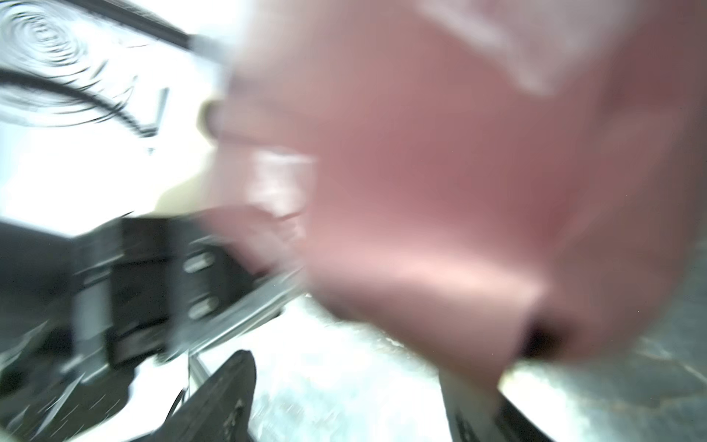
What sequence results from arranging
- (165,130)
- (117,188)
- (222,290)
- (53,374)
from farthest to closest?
1. (165,130)
2. (117,188)
3. (53,374)
4. (222,290)

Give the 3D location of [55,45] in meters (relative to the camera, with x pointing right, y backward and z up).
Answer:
(-0.594, -0.503, 0.332)

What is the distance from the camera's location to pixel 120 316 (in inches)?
4.34

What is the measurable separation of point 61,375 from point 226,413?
17.6 centimetres

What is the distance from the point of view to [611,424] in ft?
0.290

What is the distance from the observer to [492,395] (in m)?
0.069

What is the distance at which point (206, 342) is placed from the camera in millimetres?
120

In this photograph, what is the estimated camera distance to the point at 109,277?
0.358 feet

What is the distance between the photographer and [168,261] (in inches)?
4.94

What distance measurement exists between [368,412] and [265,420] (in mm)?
192

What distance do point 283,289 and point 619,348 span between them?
0.128m

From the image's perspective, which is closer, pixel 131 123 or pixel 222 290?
pixel 222 290

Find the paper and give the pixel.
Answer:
(459, 192)

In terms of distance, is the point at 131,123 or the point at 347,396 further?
the point at 131,123

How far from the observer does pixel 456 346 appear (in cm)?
8.3

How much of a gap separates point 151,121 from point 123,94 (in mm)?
69

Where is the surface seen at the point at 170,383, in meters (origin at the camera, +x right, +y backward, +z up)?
(-0.424, -0.595, -0.367)

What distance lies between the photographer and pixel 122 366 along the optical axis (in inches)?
4.44
